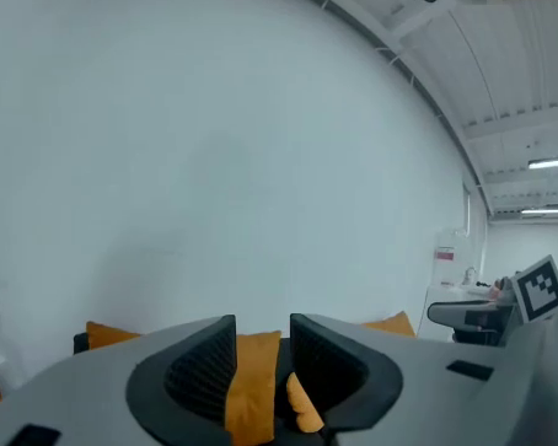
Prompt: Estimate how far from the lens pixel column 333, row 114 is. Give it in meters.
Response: 0.808 meters

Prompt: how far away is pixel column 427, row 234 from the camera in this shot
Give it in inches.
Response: 48.3 inches

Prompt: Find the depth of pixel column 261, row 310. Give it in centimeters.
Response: 61.4 centimeters

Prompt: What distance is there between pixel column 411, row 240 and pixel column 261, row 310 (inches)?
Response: 42.2 inches

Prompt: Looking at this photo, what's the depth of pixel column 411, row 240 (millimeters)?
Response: 1100 millimeters

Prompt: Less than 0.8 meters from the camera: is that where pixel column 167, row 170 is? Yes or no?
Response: yes

